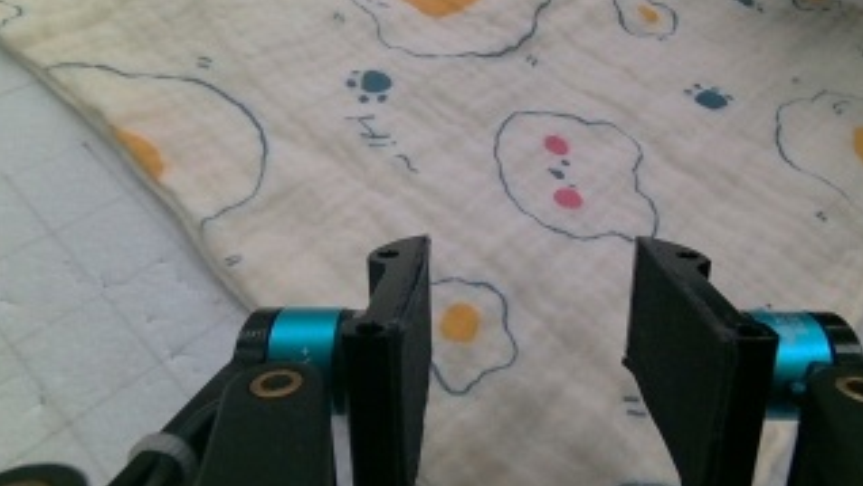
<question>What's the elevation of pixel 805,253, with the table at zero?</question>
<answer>around 0.000 m</answer>
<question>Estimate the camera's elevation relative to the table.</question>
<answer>around 0.123 m</answer>
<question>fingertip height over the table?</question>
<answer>around 0.030 m</answer>
